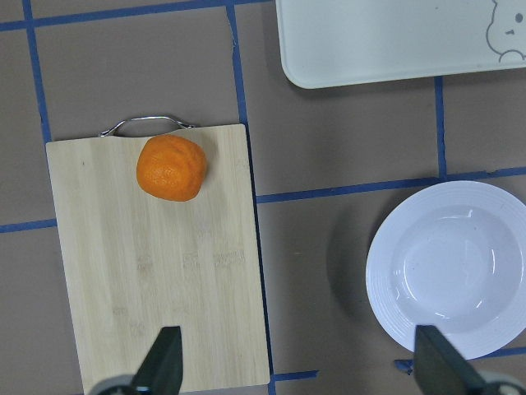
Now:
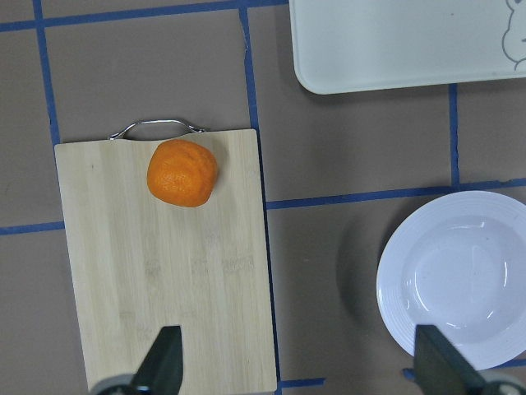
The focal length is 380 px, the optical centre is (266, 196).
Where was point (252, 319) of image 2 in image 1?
[244, 313]
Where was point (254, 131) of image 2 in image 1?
[243, 125]
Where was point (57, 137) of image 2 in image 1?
[48, 135]
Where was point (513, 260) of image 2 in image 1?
[501, 249]
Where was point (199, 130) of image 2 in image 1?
[188, 126]
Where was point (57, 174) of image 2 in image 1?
[49, 172]
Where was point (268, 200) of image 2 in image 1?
[258, 194]
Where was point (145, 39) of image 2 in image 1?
[133, 38]
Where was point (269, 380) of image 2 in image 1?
[262, 374]
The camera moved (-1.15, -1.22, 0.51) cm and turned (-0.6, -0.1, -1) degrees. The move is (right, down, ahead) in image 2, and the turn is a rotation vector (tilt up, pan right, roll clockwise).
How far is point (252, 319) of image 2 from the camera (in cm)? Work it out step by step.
Match in image 1: (244, 313)
Lens distortion: small
With the camera's turn undone = (244, 313) rotated by (0.6, 0.1, 1) degrees = (243, 308)
Shift in y = 308 - 319 = -11 px
Pixels from centre = 308 - 196 = 112 px
Depth = (focal length · move down - pixels from centre · move ahead) / shift = (380 · (-1.22) - 112 · 0.51) / (-11) = (-463.6 - 57.12) / (-11) = -520.72 / (-11) = 47.3 cm
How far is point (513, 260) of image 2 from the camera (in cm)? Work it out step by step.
Match in image 1: (501, 249)
Lens distortion: small
With the camera's turn undone = (501, 249) rotated by (0.6, 0.1, 1) degrees = (501, 249)
Shift in x = 501 - 513 = -12 px
Pixels from centre = 501 - 266 = 235 px
Depth = (focal length · move right - pixels from centre · move ahead) / shift = (380 · (-1.15) - 235 · 0.51) / (-12) = (-437 - 119.85) / (-12) = -556.85 / (-12) = 46.4 cm
